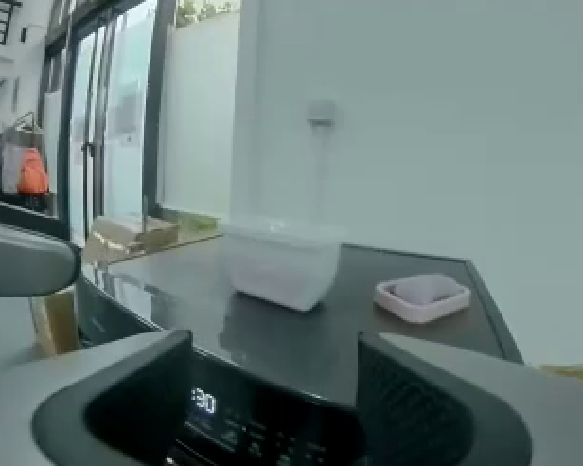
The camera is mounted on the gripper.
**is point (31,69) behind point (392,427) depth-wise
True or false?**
true

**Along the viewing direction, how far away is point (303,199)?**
~1.06 m

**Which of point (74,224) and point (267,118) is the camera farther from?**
point (74,224)

